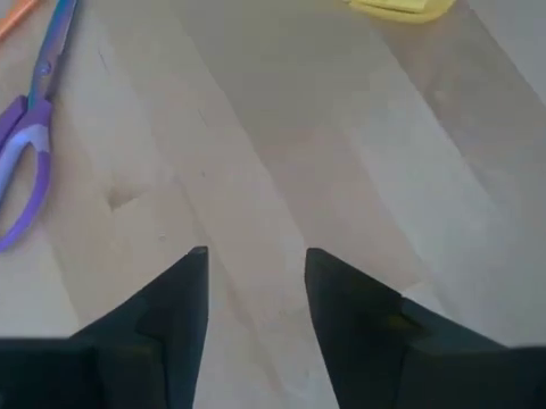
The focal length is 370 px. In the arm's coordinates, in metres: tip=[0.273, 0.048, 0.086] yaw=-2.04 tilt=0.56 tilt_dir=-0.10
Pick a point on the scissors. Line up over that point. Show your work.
Scissors: at (14, 170)
Going straight down, the gripper lands at: (281, 264)
Error right in the picture ≈ -0.171 m
Error up in the picture ≈ 0.059 m
Picture right, in the arm's axes = (cos(yaw), sin(yaw)) = (cos(-2.04), sin(-2.04)) = (-0.452, -0.892)
Picture up, in the arm's axes = (-sin(yaw), cos(yaw)) = (0.892, -0.452)
Move = error right × picture right + error up × picture up = -0.171 × (-0.452, -0.892) + 0.059 × (0.892, -0.452) = (0.130, 0.126) m
Target = tip + move = (0.273, 0.048) + (0.130, 0.126) = (0.403, 0.174) m
Distance to move = √(0.130² + 0.126²) = 0.181 m
Lined up before the move (within 0.02 m)? 0.181 ≥ 0.02, so no
